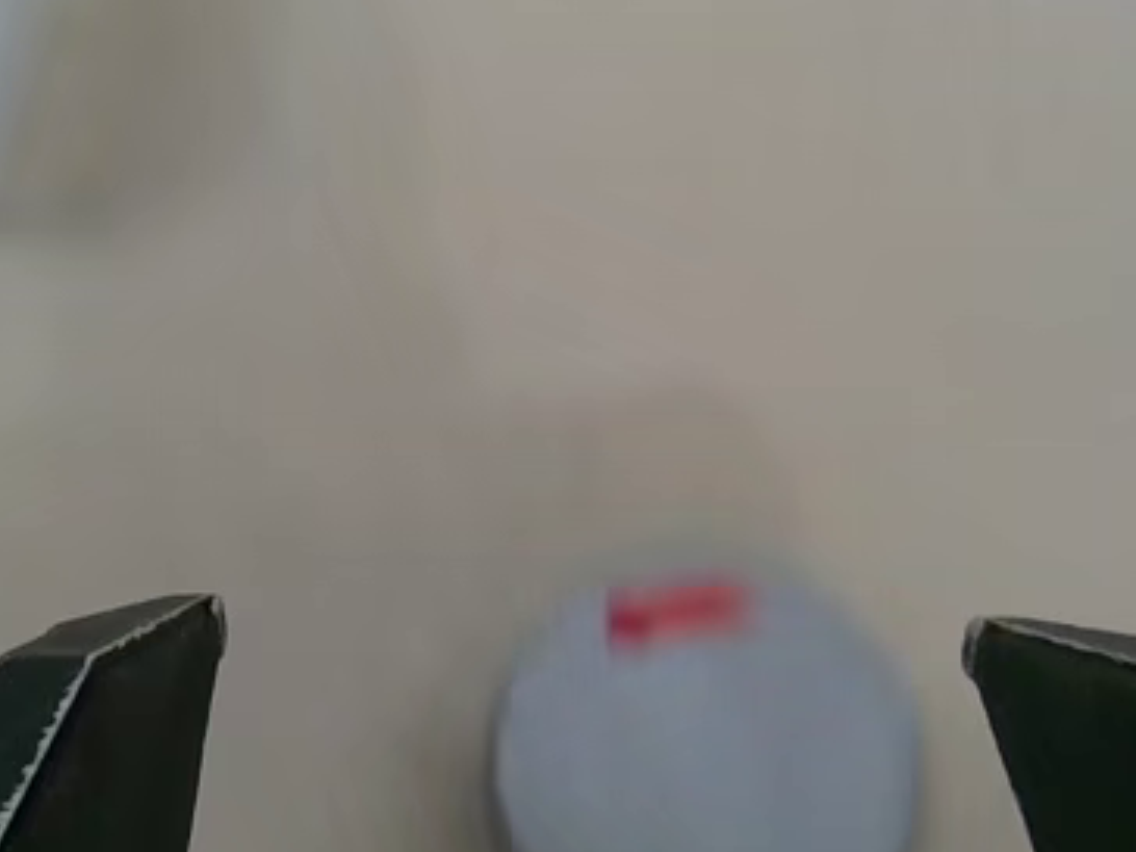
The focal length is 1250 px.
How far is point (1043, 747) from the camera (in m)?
0.091
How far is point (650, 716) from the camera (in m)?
0.132
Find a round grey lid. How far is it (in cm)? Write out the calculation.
Location: (706, 781)
Opposite edges: (494, 760), (920, 795)
Apparent size = √((920 − 494)² + (795 − 760)²) = 427 px
Real size ≈ 4.6 cm
Distance from the camera = focal length × real size / apparent size = 1250 × 4.6 / 427 = 13.5 cm
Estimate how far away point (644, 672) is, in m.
0.135
